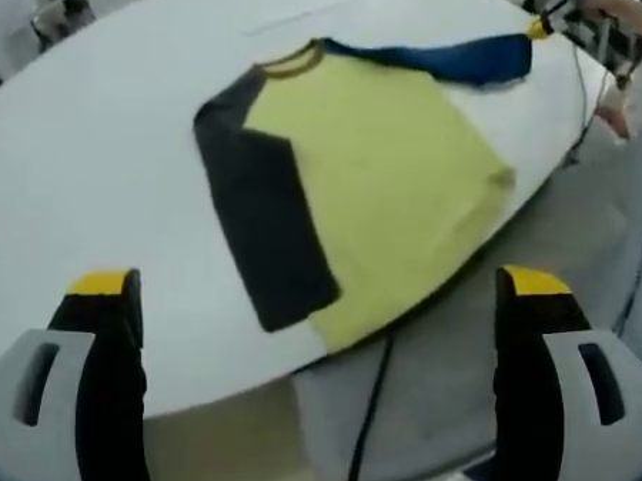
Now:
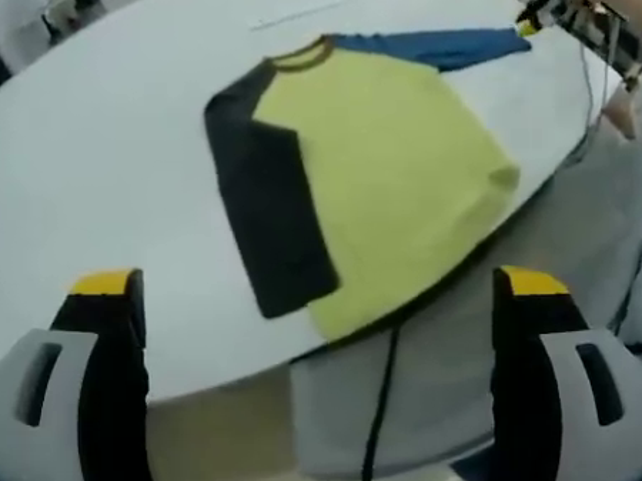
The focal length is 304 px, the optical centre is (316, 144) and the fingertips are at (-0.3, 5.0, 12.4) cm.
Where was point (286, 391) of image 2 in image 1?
[291, 399]
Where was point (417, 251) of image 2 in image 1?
[418, 256]
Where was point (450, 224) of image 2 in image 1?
[448, 230]
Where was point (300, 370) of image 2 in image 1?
[304, 379]
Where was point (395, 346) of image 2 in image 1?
[391, 352]
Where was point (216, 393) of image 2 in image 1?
[216, 406]
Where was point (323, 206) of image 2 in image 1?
[319, 214]
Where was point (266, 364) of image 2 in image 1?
[266, 377]
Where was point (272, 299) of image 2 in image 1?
[272, 312]
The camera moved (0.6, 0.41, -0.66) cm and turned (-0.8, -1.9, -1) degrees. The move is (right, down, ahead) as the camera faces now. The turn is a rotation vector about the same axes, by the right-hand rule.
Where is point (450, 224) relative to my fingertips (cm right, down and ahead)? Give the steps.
Match in image 1: (448, 230)
Lens distortion: too large to triangulate
Depth by eye ≈ 31.0 cm
Right of the camera ≈ 15.1 cm
Down from the camera ≈ 9.0 cm
Offset = (right, down, depth) - fingertips = (15.1, 9.0, 31.0) - (-0.3, 5.0, 12.4) = (15.4, 4.0, 18.6) cm
Between the fingers? no
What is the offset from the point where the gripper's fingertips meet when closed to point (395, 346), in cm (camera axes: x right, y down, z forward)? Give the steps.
Match in image 1: (391, 352)
Lens distortion: too large to triangulate
Depth by eye ≈ 24.1 cm
Right of the camera ≈ 7.8 cm
Down from the camera ≈ 19.7 cm
Offset = (right, down, depth) - fingertips = (7.8, 19.7, 24.1) - (-0.3, 5.0, 12.4) = (8.1, 14.7, 11.7) cm
Between the fingers? no
